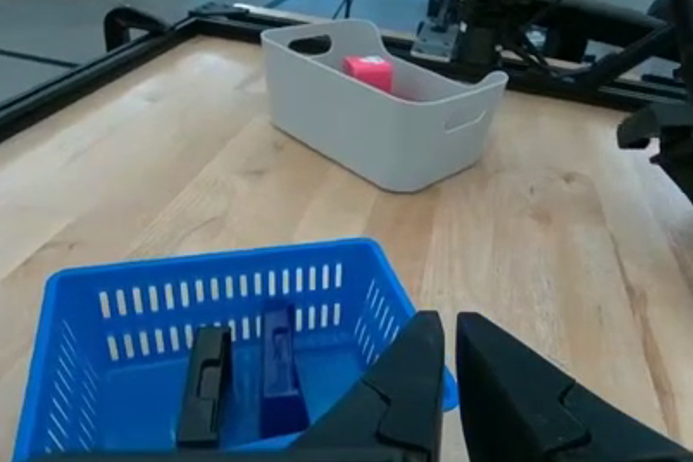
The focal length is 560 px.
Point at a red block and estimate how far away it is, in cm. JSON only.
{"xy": [369, 64], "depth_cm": 52.2}
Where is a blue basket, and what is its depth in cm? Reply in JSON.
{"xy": [124, 311], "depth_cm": 26.4}
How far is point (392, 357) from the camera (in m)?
0.084
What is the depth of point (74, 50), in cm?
291.2
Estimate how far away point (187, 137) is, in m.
0.496
